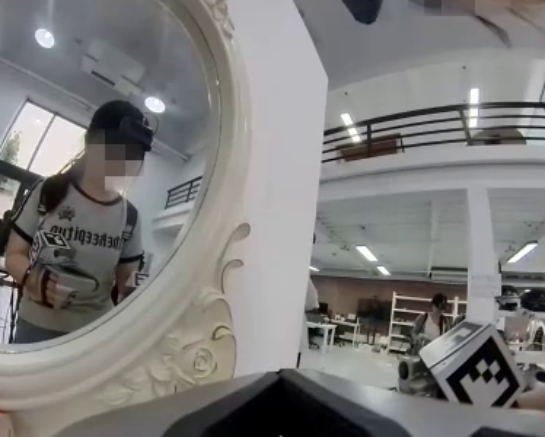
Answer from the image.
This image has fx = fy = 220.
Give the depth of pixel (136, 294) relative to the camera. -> 22.8 centimeters
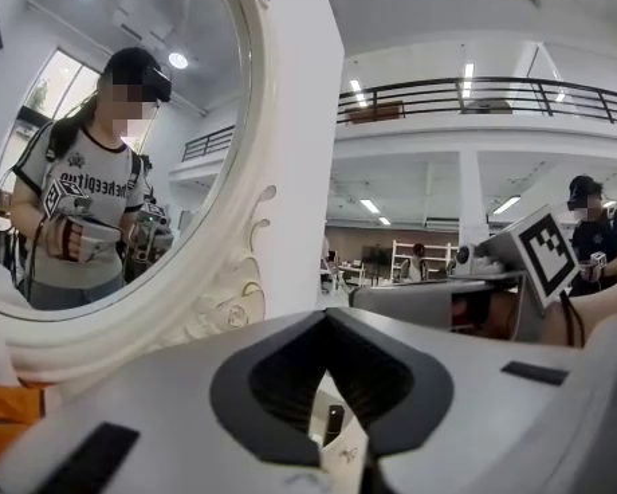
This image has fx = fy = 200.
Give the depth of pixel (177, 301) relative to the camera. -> 22.3 centimeters
